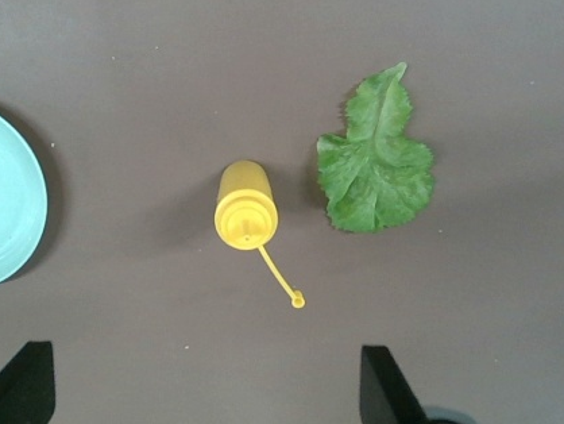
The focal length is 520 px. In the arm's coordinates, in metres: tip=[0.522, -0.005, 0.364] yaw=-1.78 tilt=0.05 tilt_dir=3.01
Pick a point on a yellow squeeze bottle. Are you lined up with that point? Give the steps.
Yellow squeeze bottle: at (247, 215)
Spot straight below the gripper: (227, 189)
Offset right in the picture ≈ 0.015 m
Offset up in the picture ≈ -0.012 m
Picture right, in the arm's axes = (cos(yaw), sin(yaw)) = (cos(-1.78), sin(-1.78)) = (-0.208, -0.978)
Picture up, in the arm's axes = (-sin(yaw), cos(yaw)) = (0.978, -0.208)
Move = offset right × picture right + offset up × picture up = 0.015 × (-0.208, -0.978) + (-0.012) × (0.978, -0.208) = (-0.015, -0.012) m
New position = tip + move = (0.522, -0.005) + (-0.015, -0.012) = (0.507, -0.017) m
Distance to move = √((-0.015)² + (-0.012)²) = 0.019 m
Lined up (within 0.02 m)? 0.019 < 0.02, so yes
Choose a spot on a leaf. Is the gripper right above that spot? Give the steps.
Leaf: at (375, 181)
Spot straight below the gripper: (227, 189)
Offset right in the picture ≈ 0.145 m
Offset up in the picture ≈ -0.017 m
Picture right, in the arm's axes = (cos(yaw), sin(yaw)) = (cos(-1.78), sin(-1.78)) = (-0.208, -0.978)
Picture up, in the arm's axes = (-sin(yaw), cos(yaw)) = (0.978, -0.208)
Move = offset right × picture right + offset up × picture up = 0.145 × (-0.208, -0.978) + (-0.017) × (0.978, -0.208) = (-0.047, -0.138) m
New position = tip + move = (0.522, -0.005) + (-0.047, -0.138) = (0.475, -0.143) m
Distance to move = √((-0.047)² + (-0.138)²) = 0.146 m
Lined up (within 0.02 m)? 0.146 ≥ 0.02, so no
